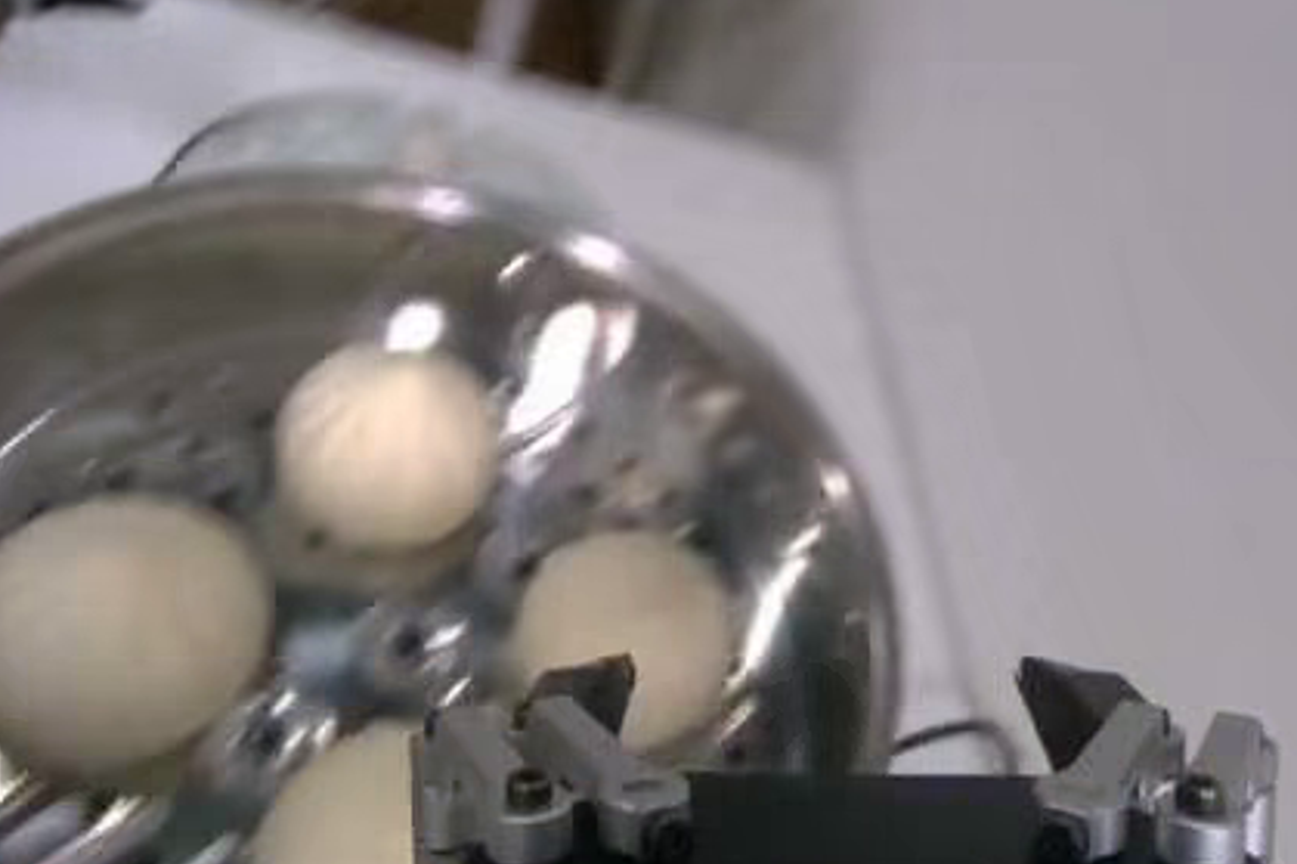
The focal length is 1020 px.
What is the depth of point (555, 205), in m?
0.726
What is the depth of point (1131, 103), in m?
0.567
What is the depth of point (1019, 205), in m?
0.649
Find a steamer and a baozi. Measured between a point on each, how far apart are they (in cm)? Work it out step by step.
Steamer: at (818, 586), depth ≈ 35.1 cm
Baozi: at (385, 444), depth ≈ 33.7 cm
Gap across the image ≈ 15.3 cm
Depth gap = 35.1 − 33.7 = 1.4 cm
Straight-line distance = √(gap across the image² + depth gap²) = √(15.3² + 1.4²) = 15.4 cm
